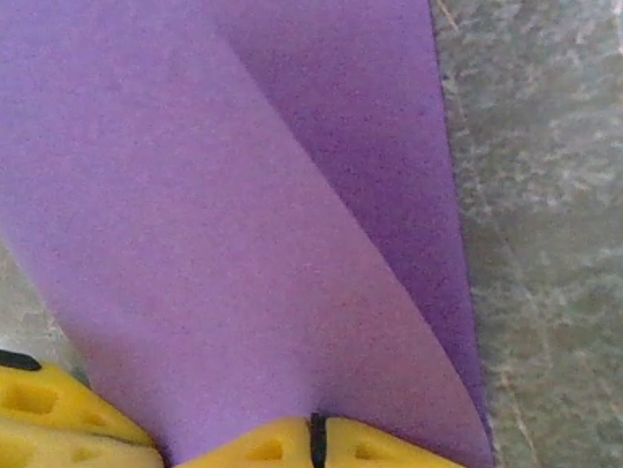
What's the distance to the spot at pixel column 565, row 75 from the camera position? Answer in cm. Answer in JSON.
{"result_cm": 6.2}
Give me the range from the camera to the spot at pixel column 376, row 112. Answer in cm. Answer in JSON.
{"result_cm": 7.6}
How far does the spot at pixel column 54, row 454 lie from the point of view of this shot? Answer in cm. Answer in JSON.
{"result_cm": 11.5}
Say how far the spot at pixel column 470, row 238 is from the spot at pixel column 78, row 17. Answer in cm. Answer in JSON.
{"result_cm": 9.0}
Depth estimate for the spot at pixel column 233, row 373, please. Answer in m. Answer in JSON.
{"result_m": 0.107}
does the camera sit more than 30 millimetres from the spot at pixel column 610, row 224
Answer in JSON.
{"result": true}
